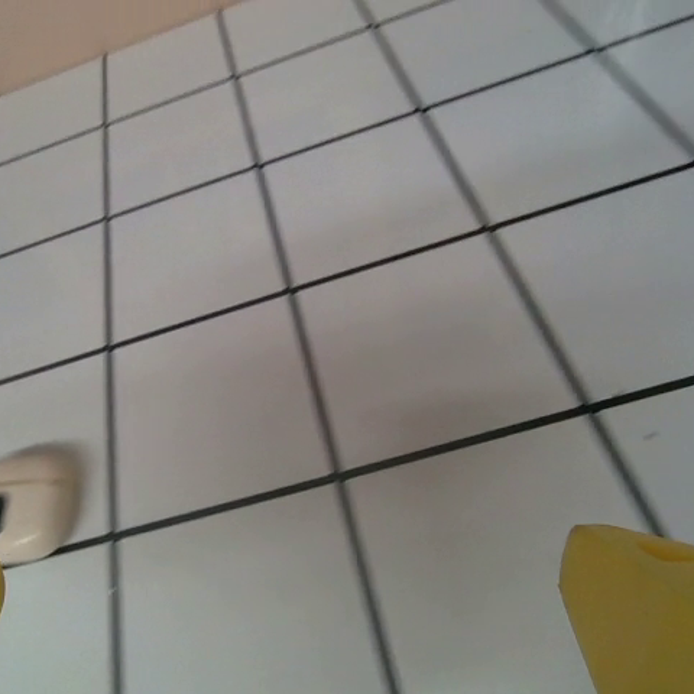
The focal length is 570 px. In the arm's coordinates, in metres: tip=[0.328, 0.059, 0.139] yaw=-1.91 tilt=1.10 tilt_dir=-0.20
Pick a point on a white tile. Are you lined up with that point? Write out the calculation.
White tile: at (253, 586)
Going straight down, the gripper lands at: (376, 661)
Error right in the picture ≈ -0.044 m
Error up in the picture ≈ 0.027 m
Picture right, in the arm's axes = (cos(yaw), sin(yaw)) = (cos(-1.91), sin(-1.91)) = (-0.333, -0.943)
Picture up, in the arm's axes = (-sin(yaw), cos(yaw)) = (0.943, -0.333)
Move = error right · picture right + error up · picture up = -0.044 · (-0.333, -0.943) + 0.027 · (0.943, -0.333) = (0.040, 0.033) m
New position = tip + move = (0.328, 0.059) + (0.040, 0.033) = (0.368, 0.092) m
Length of the move = √(0.040² + 0.033²) = 0.052 m
Lined up (within 0.02 m)? 0.052 ≥ 0.02, so no
